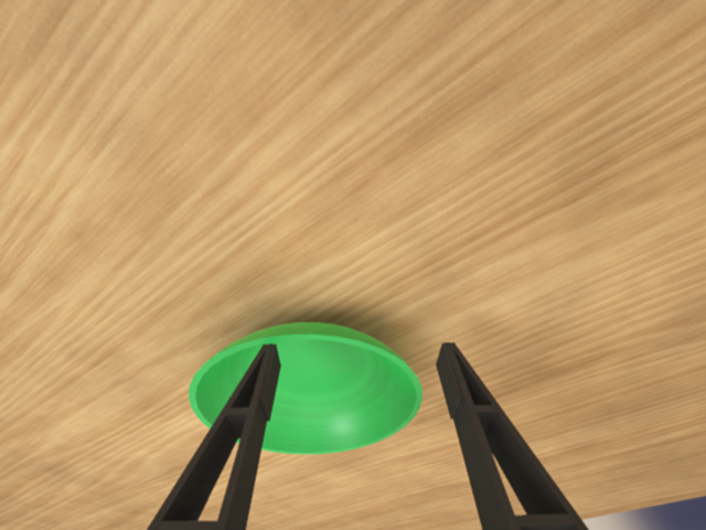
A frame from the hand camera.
Q1. Camera view: the bowl seen at (317,388) left or right of the gripper?
A1. left

Q2. Would you say the surface at (17,464) is less than 70 centimetres from the gripper's fingertips? True or false?
A2. True

Q3. whats the distance to the surface at (350,142) from the gripper fingers
Report lengths in centimetres.
A3. 7.8

Q4. Can you tell me the distance from the gripper's fingers to the surface at (610,197) (centimetres)?
A4. 11.3

Q5. Compute the depth of the bowl seen at (317,388) in camera coordinates. Report lengths in centimetres.
A5. 17.6

